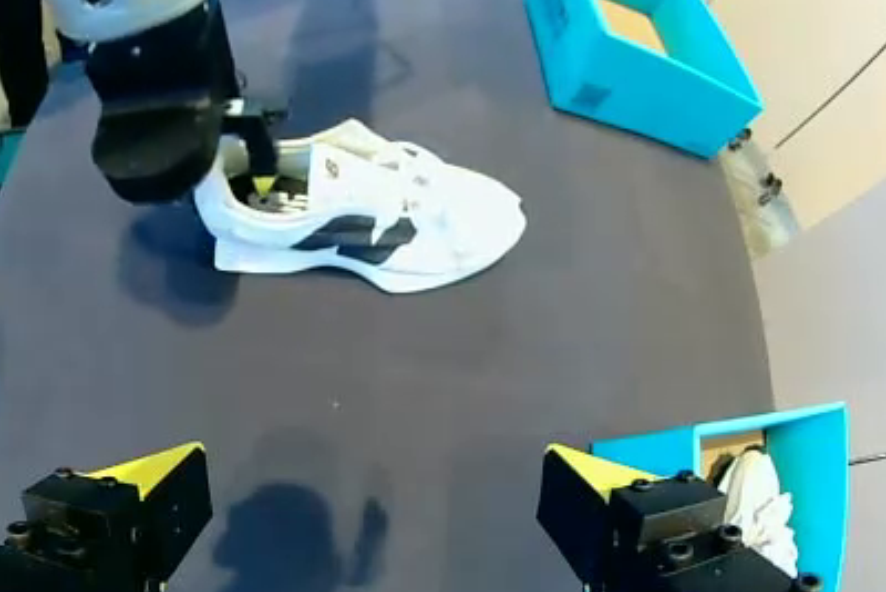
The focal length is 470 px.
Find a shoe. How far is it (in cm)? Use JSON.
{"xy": [368, 205], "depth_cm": 35.0}
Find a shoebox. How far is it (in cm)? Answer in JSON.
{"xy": [639, 58], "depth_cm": 43.5}
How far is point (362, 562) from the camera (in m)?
0.33
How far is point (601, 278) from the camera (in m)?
0.46
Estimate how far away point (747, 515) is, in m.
0.32
